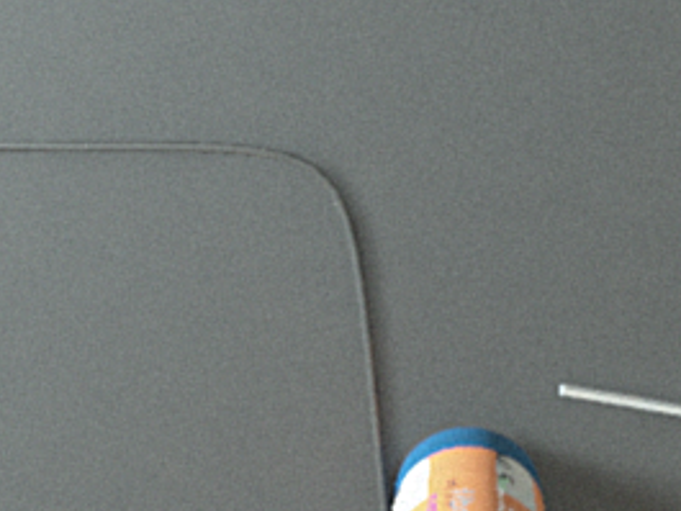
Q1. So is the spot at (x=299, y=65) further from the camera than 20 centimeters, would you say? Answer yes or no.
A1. Yes

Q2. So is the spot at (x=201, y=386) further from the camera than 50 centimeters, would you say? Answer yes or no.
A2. No

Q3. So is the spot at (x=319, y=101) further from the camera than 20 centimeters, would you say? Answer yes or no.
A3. Yes

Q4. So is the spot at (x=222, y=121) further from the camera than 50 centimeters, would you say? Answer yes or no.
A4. No

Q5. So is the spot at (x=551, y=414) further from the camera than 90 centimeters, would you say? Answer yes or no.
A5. No

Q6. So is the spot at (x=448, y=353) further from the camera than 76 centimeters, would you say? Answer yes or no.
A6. No

